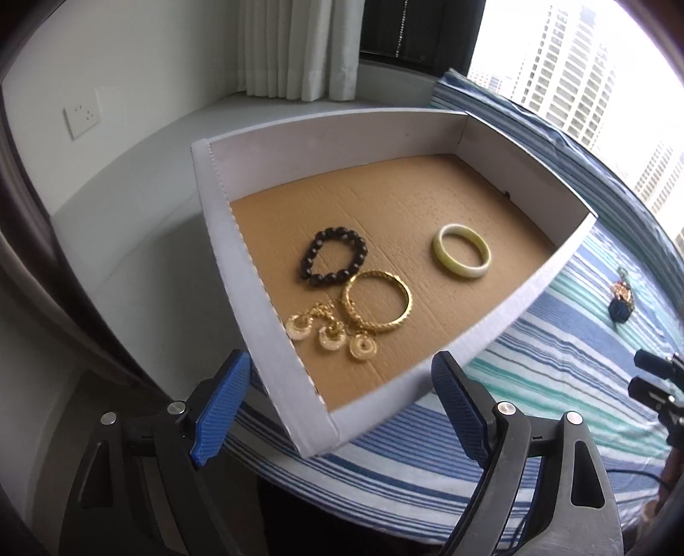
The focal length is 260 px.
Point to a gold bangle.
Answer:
[378,308]

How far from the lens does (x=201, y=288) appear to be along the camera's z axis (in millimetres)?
246

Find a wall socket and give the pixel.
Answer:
(81,116)

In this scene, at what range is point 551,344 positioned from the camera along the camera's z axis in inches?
9.35

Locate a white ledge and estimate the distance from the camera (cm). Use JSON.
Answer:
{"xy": [141, 171], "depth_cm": 37.8}

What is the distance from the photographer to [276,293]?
24.7 cm

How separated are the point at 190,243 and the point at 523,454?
1.117 feet

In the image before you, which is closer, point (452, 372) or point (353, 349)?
point (452, 372)

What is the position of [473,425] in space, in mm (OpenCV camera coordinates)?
(44, 46, 69)

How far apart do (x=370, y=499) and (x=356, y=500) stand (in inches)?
0.44

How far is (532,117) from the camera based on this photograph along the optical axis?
442mm

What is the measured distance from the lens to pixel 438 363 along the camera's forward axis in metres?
0.106

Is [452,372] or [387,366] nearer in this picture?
[452,372]

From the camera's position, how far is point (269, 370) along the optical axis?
4.27 inches

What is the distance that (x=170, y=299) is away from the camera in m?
0.236

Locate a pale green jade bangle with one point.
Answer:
(462, 257)

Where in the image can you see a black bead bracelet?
[334, 262]

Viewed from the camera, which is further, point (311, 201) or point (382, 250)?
point (311, 201)

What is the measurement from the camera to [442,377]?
3.95 inches

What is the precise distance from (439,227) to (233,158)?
27.2 cm

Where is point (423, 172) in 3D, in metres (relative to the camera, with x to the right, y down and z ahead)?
(0.140, -0.186, 0.399)

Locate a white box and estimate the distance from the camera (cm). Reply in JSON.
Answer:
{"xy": [265, 317], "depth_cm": 12.4}

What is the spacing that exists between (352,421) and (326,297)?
0.510ft
